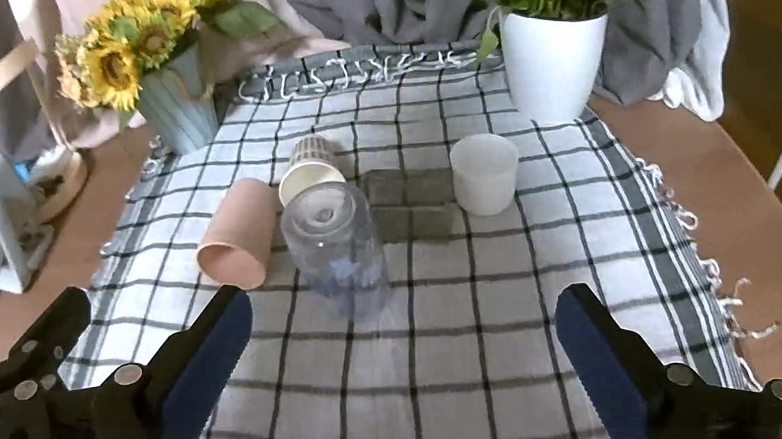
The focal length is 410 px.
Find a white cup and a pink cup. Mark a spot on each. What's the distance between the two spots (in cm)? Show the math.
White cup: pixel (483, 173), depth ≈ 38.9 cm
Pink cup: pixel (238, 243), depth ≈ 36.2 cm
Offset in the image plane ≈ 24.2 cm
Depth offset = 38.9 - 36.2 = 2.7 cm
Total distance = √(offset in the image plane² + depth offset²) = √(24.2² + 2.7²) = 24.4 cm
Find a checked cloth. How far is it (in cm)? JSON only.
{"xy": [463, 350], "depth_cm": 32.2}
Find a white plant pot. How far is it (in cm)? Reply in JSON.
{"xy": [553, 70], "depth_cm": 47.1}
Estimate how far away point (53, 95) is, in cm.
62.2
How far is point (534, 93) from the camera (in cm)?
51.2
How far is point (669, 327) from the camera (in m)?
0.292
